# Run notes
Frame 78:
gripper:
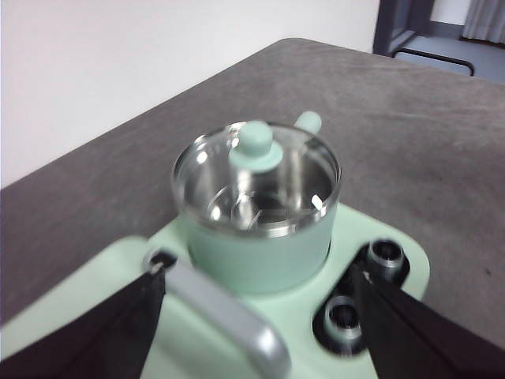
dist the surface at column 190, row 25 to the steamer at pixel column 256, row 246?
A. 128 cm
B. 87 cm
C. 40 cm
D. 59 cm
D. 59 cm
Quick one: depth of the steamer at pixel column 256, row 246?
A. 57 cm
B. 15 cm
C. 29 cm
C. 29 cm
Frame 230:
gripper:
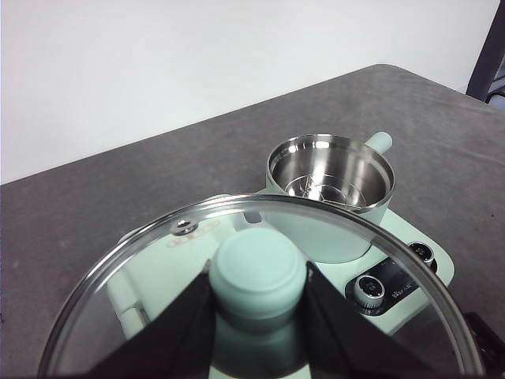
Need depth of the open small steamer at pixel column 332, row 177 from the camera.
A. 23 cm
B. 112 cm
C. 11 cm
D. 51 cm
D. 51 cm
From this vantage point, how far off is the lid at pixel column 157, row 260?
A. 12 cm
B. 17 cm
B. 17 cm
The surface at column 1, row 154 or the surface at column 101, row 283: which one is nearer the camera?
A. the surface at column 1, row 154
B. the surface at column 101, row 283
B. the surface at column 101, row 283
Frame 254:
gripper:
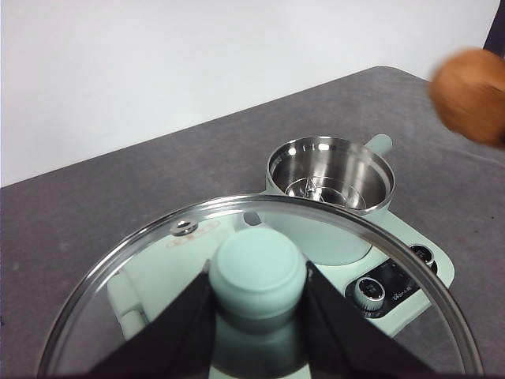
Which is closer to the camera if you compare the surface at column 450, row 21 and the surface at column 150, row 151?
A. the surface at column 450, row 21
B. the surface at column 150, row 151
B. the surface at column 150, row 151
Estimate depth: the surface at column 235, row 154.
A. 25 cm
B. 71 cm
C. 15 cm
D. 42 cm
B. 71 cm
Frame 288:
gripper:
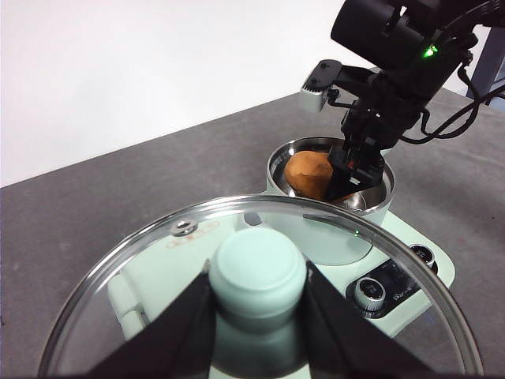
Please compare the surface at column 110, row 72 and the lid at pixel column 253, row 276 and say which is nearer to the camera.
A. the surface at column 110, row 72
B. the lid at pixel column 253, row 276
B. the lid at pixel column 253, row 276
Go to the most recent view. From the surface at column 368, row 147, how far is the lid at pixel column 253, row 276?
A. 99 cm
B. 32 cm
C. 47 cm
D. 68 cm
B. 32 cm
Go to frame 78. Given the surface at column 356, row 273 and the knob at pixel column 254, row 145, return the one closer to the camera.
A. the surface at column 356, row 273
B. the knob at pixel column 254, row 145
A. the surface at column 356, row 273
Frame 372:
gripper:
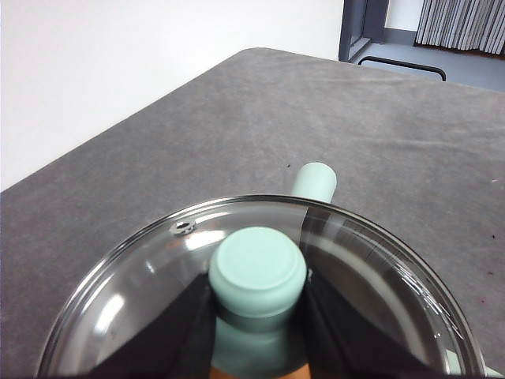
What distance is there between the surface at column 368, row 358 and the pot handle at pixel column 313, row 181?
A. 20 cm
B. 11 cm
A. 20 cm
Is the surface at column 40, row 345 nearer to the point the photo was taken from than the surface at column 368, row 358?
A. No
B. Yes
A. No
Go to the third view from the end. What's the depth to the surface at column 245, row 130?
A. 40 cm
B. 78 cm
B. 78 cm
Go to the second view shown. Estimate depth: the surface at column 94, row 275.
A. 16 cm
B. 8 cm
A. 16 cm
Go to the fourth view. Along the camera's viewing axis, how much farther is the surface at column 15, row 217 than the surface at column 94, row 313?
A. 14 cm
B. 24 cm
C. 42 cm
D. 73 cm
C. 42 cm
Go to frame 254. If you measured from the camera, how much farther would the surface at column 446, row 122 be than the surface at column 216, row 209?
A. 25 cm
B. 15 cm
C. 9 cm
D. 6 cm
D. 6 cm
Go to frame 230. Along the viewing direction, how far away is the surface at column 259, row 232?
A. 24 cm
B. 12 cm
B. 12 cm
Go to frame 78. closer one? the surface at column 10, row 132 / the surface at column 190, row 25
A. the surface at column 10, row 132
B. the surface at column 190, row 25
A. the surface at column 10, row 132
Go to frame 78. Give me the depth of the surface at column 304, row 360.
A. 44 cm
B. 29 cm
B. 29 cm
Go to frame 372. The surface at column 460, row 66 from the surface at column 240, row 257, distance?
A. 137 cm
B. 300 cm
B. 300 cm
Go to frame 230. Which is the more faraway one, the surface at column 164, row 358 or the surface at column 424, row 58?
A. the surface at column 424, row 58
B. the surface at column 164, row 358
A. the surface at column 424, row 58
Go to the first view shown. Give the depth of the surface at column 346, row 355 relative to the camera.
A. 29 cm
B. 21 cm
A. 29 cm
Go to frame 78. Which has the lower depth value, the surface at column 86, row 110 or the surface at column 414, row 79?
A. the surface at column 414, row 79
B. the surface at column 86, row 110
B. the surface at column 86, row 110
